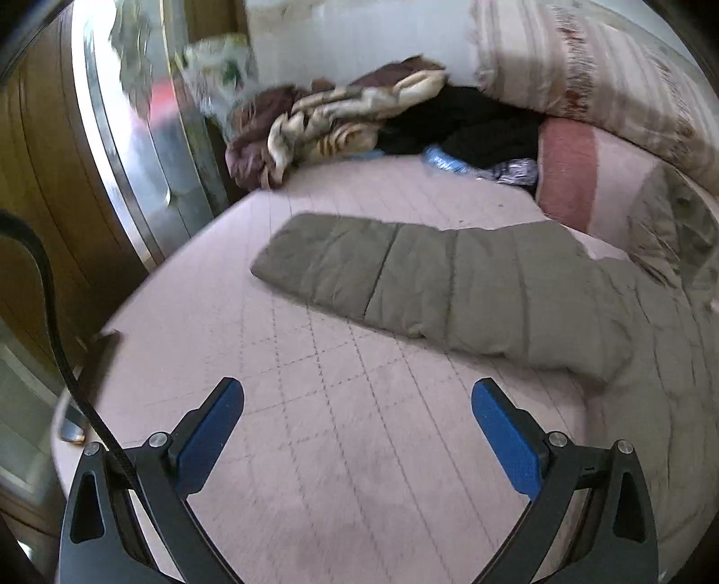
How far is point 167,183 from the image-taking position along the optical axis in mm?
596

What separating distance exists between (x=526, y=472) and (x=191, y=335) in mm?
305

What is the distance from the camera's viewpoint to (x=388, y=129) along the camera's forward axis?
1.809ft

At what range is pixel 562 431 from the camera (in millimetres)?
163

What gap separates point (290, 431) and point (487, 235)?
275 millimetres

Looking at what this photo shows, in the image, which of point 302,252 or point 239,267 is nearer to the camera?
point 302,252

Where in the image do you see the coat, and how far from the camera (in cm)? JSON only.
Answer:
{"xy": [449, 287], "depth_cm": 24.6}

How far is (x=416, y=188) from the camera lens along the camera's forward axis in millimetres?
436

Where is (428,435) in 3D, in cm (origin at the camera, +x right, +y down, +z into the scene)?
(5.1, 9.7, 17.9)

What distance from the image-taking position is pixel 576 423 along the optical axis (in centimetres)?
16.4

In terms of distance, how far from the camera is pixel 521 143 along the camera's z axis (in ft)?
1.455

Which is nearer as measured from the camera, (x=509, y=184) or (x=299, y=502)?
(x=299, y=502)

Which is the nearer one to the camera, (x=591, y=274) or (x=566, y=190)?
(x=591, y=274)

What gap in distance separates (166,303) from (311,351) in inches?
8.69

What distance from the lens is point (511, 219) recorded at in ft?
1.238

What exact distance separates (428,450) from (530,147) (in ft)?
1.953

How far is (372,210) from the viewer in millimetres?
402

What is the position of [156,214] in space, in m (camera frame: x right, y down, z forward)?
(-0.567, -0.244, 0.598)
